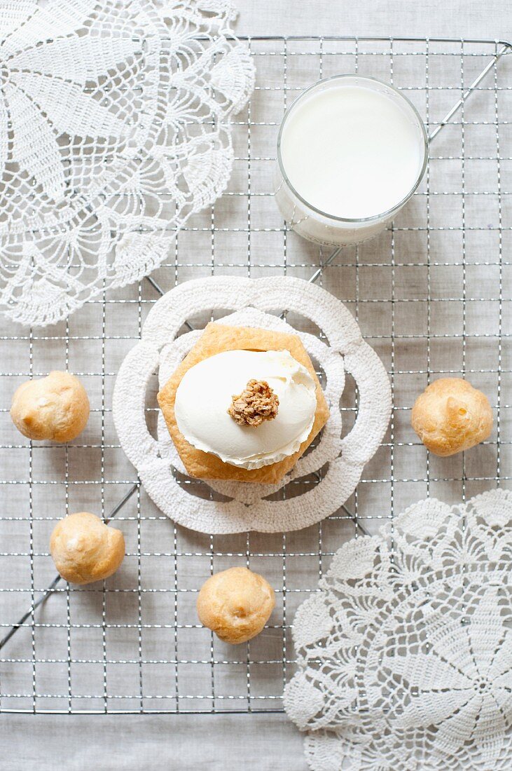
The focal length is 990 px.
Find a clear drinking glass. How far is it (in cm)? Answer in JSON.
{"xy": [323, 220], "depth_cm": 51.1}
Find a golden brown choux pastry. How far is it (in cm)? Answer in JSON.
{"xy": [451, 416], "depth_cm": 52.4}
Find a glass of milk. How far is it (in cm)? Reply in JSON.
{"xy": [349, 158], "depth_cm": 51.3}
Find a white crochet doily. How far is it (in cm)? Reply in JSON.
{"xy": [330, 442], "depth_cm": 55.0}
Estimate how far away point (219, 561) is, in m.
0.566
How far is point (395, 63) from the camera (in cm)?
56.5
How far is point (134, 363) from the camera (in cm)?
54.8
